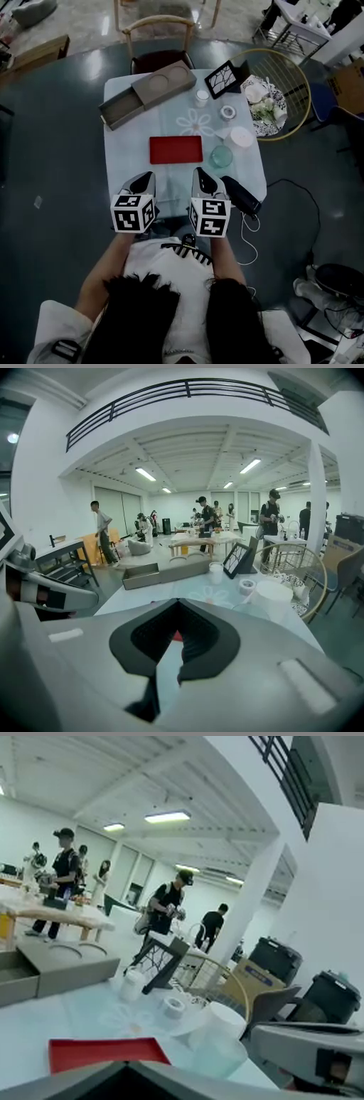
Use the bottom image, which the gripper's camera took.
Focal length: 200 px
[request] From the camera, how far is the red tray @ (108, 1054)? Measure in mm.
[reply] 244 millimetres
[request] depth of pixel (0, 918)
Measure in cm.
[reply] 172.5 centimetres
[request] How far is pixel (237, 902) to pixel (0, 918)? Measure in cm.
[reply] 299.9 centimetres
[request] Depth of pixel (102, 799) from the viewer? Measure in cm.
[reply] 342.9 centimetres
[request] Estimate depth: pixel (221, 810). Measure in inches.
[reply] 120.3 inches
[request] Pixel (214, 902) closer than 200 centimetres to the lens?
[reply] no
